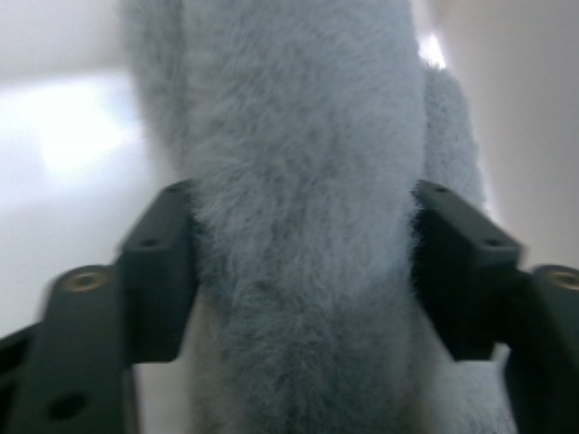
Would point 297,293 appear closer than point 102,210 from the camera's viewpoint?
Yes

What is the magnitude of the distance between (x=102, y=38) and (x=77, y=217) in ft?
0.229

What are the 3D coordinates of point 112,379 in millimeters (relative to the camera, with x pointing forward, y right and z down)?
(53, -24, 22)

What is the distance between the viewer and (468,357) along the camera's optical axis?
0.084 metres

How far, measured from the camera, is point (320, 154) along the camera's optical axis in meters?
0.090

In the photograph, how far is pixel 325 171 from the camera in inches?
3.54

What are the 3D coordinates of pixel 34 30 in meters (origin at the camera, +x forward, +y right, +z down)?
(0.144, -0.094, -0.069)

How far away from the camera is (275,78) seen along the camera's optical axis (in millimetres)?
89

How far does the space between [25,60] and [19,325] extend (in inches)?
3.70

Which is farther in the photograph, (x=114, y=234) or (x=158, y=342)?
(x=114, y=234)

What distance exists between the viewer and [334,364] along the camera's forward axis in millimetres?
87

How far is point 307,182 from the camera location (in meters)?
0.090

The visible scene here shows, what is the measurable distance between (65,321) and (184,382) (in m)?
0.076

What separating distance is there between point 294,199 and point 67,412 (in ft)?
0.186

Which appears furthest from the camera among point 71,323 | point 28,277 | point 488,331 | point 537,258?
point 537,258

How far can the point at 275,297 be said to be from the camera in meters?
0.088

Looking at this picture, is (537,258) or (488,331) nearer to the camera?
(488,331)

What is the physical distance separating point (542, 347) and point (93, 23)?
0.563ft

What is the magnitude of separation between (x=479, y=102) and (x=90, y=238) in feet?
0.545

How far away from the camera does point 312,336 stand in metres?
0.087

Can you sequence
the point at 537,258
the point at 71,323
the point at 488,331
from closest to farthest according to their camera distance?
the point at 71,323
the point at 488,331
the point at 537,258

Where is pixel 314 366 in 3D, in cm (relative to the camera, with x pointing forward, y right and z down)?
(8.7, 0.5, 3.2)

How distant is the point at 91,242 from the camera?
140 millimetres
